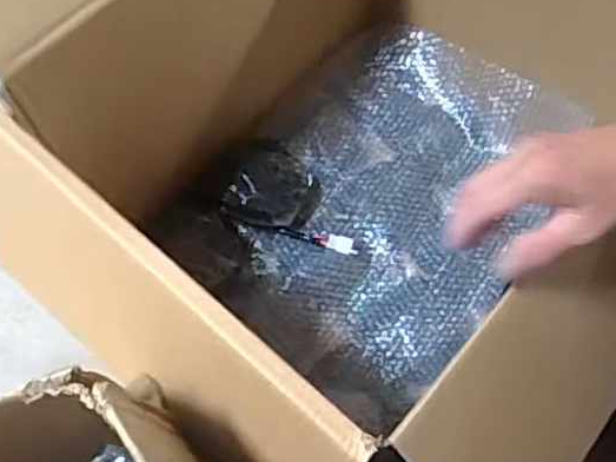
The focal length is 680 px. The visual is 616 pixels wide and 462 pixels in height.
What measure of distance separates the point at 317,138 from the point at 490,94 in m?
0.241

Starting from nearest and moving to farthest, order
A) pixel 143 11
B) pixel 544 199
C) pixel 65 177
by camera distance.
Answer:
pixel 544 199, pixel 65 177, pixel 143 11

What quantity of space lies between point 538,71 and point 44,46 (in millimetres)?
681

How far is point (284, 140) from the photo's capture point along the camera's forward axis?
912 millimetres

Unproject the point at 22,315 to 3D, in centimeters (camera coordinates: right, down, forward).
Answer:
(-35.9, 10.7, 88.0)

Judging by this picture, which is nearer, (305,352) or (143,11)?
(143,11)

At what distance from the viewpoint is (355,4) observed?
0.941 meters

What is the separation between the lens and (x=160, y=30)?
2.374ft

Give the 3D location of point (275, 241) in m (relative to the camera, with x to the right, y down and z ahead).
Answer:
(-0.042, 0.013, 0.874)

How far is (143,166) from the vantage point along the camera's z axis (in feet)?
2.596

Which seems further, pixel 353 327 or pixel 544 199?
pixel 353 327

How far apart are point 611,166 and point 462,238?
0.109m

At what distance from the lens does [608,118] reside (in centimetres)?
101.0

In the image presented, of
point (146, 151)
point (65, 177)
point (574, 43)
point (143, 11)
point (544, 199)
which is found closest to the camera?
point (544, 199)

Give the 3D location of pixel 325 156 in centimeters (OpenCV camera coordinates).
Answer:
(2.5, -10.2, 93.0)

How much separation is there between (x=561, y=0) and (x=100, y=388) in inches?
29.71

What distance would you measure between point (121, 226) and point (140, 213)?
29.6 cm

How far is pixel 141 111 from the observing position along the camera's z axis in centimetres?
76.9

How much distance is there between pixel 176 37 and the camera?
0.744 metres

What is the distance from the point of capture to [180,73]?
77.4 cm

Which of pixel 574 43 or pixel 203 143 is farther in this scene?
pixel 574 43

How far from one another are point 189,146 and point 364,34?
0.321 meters

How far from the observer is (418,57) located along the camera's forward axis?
957mm
